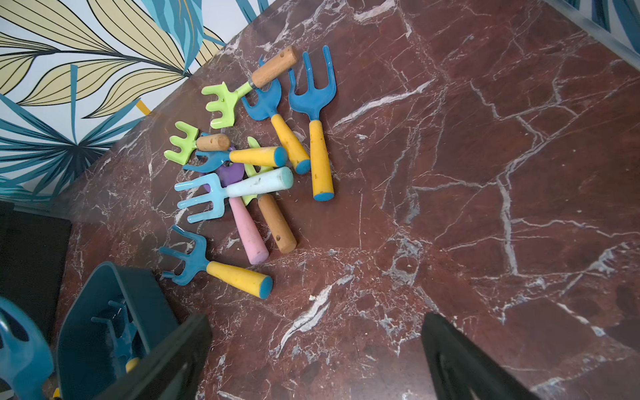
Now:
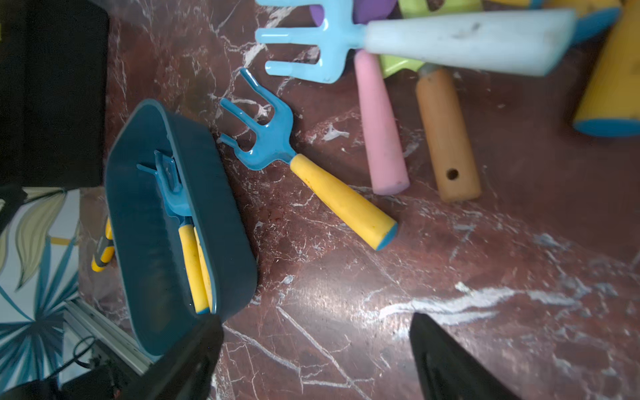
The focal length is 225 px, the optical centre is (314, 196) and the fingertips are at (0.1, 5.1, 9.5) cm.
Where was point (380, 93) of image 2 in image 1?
[243, 213]
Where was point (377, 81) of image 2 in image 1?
[241, 208]
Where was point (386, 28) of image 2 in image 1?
[233, 187]
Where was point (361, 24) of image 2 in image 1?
[225, 187]
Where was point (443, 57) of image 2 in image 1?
[256, 192]
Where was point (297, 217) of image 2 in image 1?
[220, 306]
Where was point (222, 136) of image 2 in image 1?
[164, 273]
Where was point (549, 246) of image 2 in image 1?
[334, 254]
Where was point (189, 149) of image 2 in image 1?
[136, 289]
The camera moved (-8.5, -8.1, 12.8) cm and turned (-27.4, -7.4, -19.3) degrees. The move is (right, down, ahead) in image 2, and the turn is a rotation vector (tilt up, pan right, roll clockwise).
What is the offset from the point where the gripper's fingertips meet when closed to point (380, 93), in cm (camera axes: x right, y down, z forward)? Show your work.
In image 1: (243, 213)
Lens distortion: small
Corrected for the turn = (243, 213) rotated by (27.4, 7.4, 19.3) degrees = (286, 81)
Disparity in x = 286 − 380 = -94 px
Pixels from centre = 286 − 314 = -28 px
Depth = (focal length × move right − pixels from centre × move ahead) / disparity = (225 × (-8.5) − (-28) × 12.8) / (-94) = (-1912.5 − (-358.4)) / (-94) = -1554.1 / (-94) = 16.5 cm
Right of the camera ≈ 4.8 cm
Down from the camera ≈ -7.1 cm
From the fingertips = (right, down, depth) − fingertips = (4.8, -7.1, 16.5) − (0.1, 5.1, 9.5) = (4.7, -12.2, 7.0) cm
Between the fingers? no
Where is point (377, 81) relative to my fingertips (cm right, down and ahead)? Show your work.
In image 1: (241, 208)
Lens distortion: small
Corrected for the turn = (241, 208) rotated by (27.4, 7.4, 19.3) degrees = (285, 74)
Disparity in x = 285 − 377 = -92 px
Pixels from centre = 285 − 314 = -29 px
Depth = (focal length × move right − pixels from centre × move ahead) / disparity = (225 × (-8.5) − (-29) × 12.8) / (-92) = (-1912.5 − (-371.2)) / (-92) = -1541.3 / (-92) = 16.8 cm
Right of the camera ≈ 4.7 cm
Down from the camera ≈ -8.0 cm
From the fingertips = (right, down, depth) − fingertips = (4.7, -8.0, 16.8) − (0.1, 5.1, 9.5) = (4.6, -13.1, 7.3) cm
Between the fingers? no
